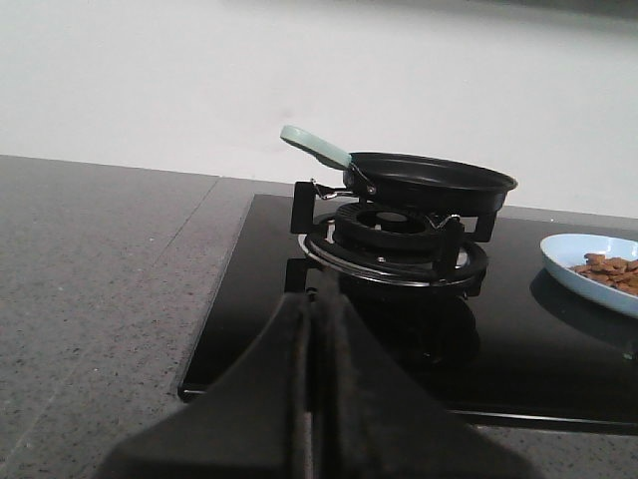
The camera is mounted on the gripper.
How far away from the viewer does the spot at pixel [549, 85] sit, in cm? About 71.6 centimeters from the camera.
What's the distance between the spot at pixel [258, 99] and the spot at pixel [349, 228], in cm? 33.6 centimeters
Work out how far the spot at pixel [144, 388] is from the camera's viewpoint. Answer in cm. Its depth is about 25.8 centimeters.
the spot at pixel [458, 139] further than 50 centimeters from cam yes
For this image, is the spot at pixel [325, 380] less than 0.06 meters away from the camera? no
